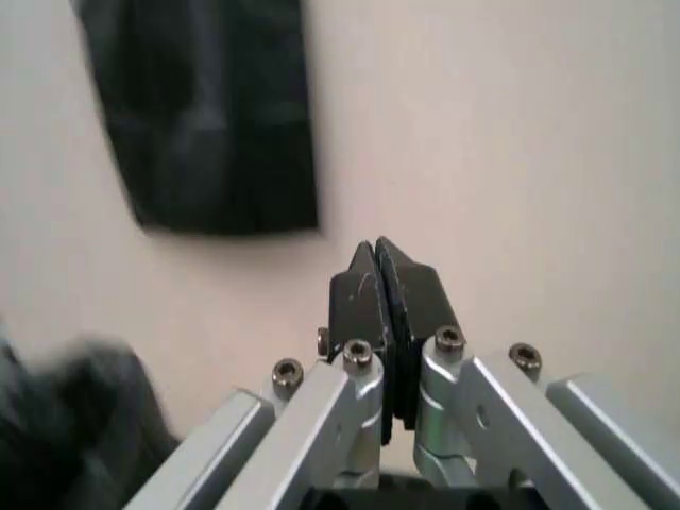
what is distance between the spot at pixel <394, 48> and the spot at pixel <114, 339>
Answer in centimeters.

It comes to 62.4 cm.

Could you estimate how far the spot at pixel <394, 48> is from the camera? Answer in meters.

0.370 m or so.

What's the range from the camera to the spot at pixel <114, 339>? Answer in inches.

Around 25.5 in.

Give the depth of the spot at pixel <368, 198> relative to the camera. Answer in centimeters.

The spot at pixel <368, 198> sits about 43.4 cm away.

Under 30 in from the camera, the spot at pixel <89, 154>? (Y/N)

Y.

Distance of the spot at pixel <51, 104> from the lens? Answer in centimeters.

About 50.3 cm from the camera.

